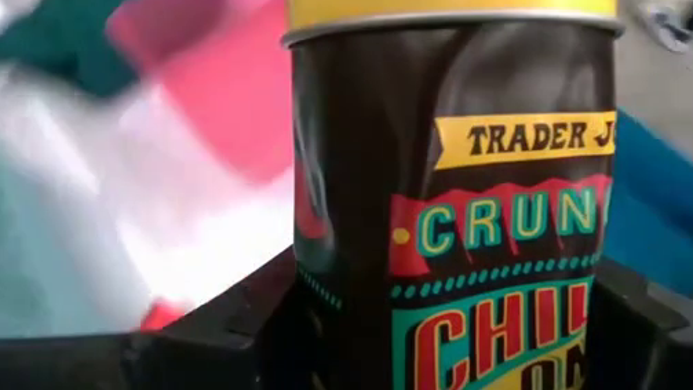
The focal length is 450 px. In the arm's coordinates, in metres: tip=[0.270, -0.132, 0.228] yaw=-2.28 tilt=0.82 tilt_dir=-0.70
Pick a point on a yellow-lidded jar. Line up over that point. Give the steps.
Yellow-lidded jar: at (455, 167)
Spot straight below the gripper: (437, 243)
Gap right in the image ~ -0.003 m
Gap up in the image ~ -0.006 m (measured in the arm's xy plane; from this camera angle, the point appears above the landing spot)
Image right, in the arm's axes = (cos(yaw), sin(yaw)) = (cos(-2.28), sin(-2.28)) = (-0.651, -0.759)
Image up, in the arm's axes = (-sin(yaw), cos(yaw)) = (0.759, -0.651)
Move = gap right * image right + gap up * image up = -0.003 * (-0.651, -0.759) + (-0.006) * (0.759, -0.651) = (-0.003, 0.006) m
Target = tip + move = (0.270, -0.132) + (-0.003, 0.006) = (0.267, -0.126) m
Length of the move = sqrt((-0.003)**2 + 0.006**2) = 0.007 m
Lined up before moving (within 0.02 m)? 0.007 < 0.02, so yes
